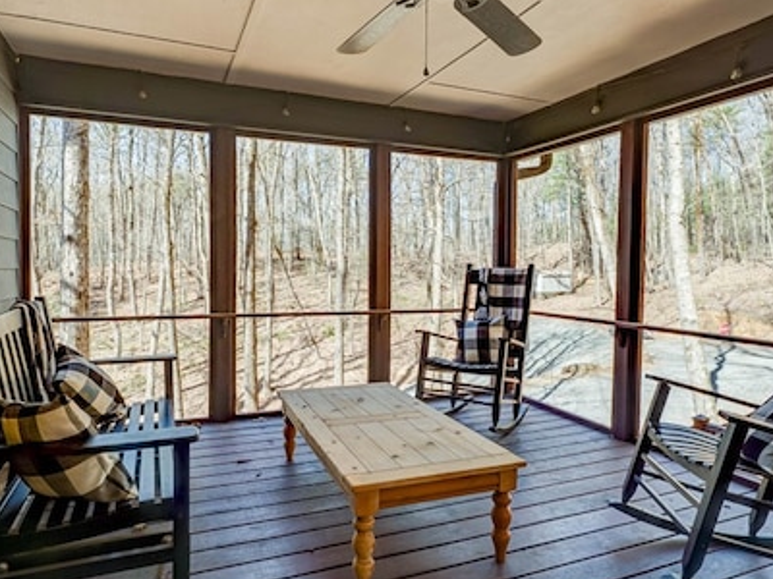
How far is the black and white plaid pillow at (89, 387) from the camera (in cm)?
209.0
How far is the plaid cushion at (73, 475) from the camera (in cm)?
160.7
